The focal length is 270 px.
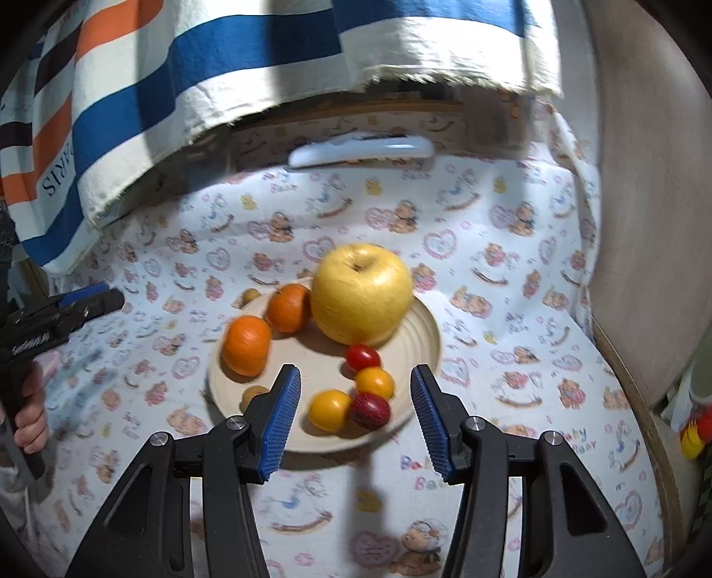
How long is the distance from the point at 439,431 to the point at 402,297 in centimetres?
13.8

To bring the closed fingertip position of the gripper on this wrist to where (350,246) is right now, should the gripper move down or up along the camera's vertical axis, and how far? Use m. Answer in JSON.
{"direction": "up", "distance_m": 0.082}

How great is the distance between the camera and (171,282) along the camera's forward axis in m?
0.334

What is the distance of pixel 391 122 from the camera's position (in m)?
0.310

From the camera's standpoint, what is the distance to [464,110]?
237 mm

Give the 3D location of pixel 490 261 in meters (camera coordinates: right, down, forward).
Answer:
(0.142, -0.041, 0.263)

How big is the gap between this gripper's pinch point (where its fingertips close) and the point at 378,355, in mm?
79

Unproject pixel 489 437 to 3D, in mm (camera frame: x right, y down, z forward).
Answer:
(39, 41, 67)

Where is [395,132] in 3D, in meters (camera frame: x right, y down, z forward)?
(0.052, -0.221, 0.309)

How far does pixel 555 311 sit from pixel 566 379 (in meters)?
0.121

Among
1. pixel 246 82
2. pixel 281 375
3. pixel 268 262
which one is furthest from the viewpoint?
pixel 268 262

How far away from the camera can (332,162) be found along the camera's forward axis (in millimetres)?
233

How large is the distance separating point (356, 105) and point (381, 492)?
434 millimetres

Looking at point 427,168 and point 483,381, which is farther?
point 427,168

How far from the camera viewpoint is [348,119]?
0.317m

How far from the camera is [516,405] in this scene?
0.181 meters

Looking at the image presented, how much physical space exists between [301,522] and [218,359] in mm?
151

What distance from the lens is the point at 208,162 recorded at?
0.258 meters

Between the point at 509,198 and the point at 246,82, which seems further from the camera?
the point at 509,198

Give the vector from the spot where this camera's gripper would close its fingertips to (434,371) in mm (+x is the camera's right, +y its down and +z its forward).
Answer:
(54, 13, 52)

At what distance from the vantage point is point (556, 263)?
25.9cm

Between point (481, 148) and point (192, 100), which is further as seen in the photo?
point (481, 148)

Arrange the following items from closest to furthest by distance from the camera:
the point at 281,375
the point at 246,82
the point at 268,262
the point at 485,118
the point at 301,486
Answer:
the point at 281,375
the point at 301,486
the point at 246,82
the point at 485,118
the point at 268,262

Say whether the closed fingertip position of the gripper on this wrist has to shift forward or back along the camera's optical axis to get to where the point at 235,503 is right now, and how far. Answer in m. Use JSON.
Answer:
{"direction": "back", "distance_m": 0.084}

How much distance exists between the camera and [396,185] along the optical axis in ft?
0.806

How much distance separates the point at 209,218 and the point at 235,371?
18.1cm

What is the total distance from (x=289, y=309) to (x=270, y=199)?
11.9cm
